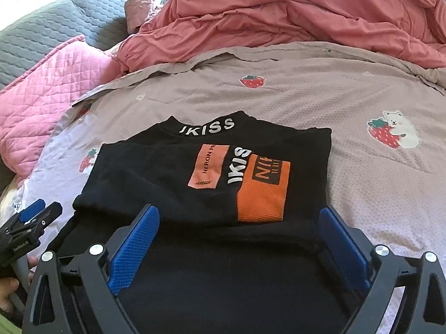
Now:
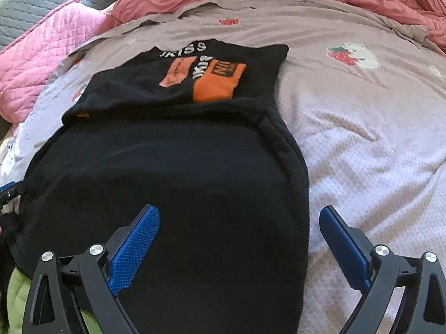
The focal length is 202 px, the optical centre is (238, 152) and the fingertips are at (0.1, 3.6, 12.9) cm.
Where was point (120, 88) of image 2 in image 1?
[139, 185]
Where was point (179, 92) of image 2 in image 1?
[217, 209]
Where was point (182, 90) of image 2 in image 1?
[221, 206]
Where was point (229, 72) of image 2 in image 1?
[274, 176]
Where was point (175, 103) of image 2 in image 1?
[213, 225]
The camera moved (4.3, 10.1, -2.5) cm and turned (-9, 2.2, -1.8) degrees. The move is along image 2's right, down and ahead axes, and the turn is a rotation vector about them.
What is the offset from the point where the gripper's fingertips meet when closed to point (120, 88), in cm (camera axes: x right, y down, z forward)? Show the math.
Same point in image 1: (139, 185)
Lens distortion: too large to triangulate
Depth by eye: about 26.2 cm
Right of the camera: about -18.2 cm
Down from the camera: about -9.7 cm
Offset = (right, down, depth) - fingertips = (-18.2, -9.7, 26.2) - (0.1, 3.6, 12.9) = (-18.3, -13.3, 13.3) cm
Would closing now pinch that exact spot? no
